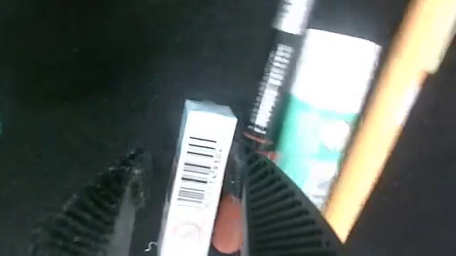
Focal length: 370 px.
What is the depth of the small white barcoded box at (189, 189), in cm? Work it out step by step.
Real span ~ 1.7 cm
Edges: (170, 185), (219, 195)
Span in pixels = sqrt((219 - 170)**2 + (195 - 185)**2) = 50 px
Distance from the camera = focal length * real span / span in pixels = 370 * 1.7 / 50 = 12.6 cm
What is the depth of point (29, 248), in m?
0.089
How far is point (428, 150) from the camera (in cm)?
14.6
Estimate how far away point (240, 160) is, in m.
0.122
